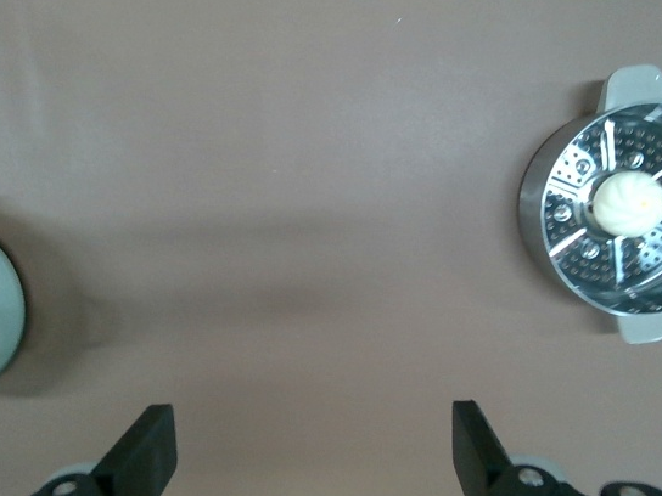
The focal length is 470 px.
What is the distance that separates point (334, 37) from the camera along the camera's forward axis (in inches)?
21.55

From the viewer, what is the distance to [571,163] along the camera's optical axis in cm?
54.6

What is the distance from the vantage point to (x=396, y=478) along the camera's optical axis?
64.1 centimetres

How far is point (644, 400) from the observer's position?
60.1cm

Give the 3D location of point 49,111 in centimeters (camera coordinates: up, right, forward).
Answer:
(17.0, -34.9, 58.7)

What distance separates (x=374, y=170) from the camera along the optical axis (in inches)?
22.56

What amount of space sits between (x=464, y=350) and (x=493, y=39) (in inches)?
15.09

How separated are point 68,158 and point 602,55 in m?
0.66

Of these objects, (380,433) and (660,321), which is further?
(380,433)

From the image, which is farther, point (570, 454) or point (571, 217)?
point (570, 454)

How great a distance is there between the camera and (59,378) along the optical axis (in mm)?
649

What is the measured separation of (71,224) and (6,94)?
176mm

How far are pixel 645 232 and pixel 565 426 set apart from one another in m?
0.27

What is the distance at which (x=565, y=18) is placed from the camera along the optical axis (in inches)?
20.67

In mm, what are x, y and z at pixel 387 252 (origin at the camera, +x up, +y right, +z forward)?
(-5, 71, 590)

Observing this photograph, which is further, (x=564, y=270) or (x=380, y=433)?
(x=380, y=433)

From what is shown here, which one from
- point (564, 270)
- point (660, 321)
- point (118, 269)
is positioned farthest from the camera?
point (118, 269)

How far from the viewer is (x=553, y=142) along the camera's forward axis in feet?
1.72

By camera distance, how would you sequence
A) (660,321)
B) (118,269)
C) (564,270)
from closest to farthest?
(660,321) < (564,270) < (118,269)

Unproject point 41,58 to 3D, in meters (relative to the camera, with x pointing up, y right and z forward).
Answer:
(0.231, -0.352, 0.576)

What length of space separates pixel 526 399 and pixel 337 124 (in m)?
0.43

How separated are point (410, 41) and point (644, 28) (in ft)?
0.88

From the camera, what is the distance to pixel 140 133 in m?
0.58
